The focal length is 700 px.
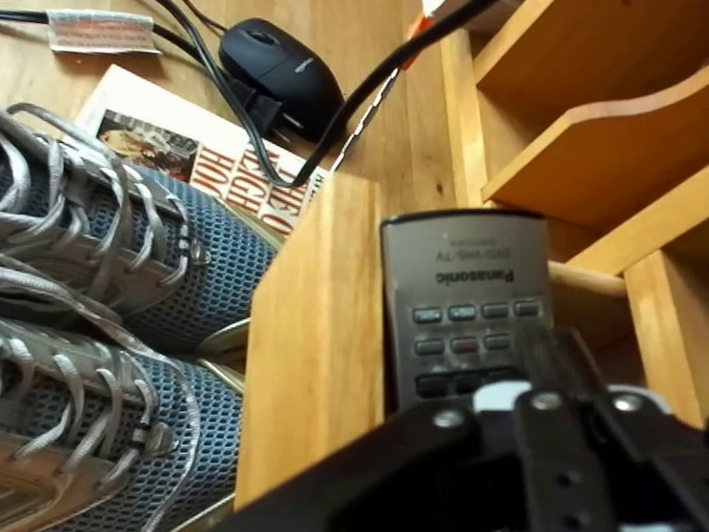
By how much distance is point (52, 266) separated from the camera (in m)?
0.303

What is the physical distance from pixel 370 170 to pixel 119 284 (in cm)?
25.7

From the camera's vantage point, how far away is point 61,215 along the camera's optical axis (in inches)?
11.62

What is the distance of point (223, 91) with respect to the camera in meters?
0.481

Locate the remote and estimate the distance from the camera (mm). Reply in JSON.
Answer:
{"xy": [467, 280], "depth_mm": 170}

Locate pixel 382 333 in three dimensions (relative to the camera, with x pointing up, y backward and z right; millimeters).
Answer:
(-17, -173, 7)

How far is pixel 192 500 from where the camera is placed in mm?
306

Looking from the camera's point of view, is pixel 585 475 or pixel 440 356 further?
pixel 440 356

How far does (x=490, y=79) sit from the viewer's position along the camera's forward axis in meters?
0.371

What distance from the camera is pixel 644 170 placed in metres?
0.321

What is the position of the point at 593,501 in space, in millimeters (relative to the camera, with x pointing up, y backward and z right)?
(-31, -88, 31)

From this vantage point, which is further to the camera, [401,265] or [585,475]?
[401,265]

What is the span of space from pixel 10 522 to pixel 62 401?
0.048m

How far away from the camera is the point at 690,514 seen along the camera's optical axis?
0.086 m

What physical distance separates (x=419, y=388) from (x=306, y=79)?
0.379 meters

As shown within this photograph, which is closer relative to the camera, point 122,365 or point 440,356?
point 440,356

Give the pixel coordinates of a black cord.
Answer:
[395,61]

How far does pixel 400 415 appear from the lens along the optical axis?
4.72 inches

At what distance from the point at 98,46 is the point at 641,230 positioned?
14.51 inches
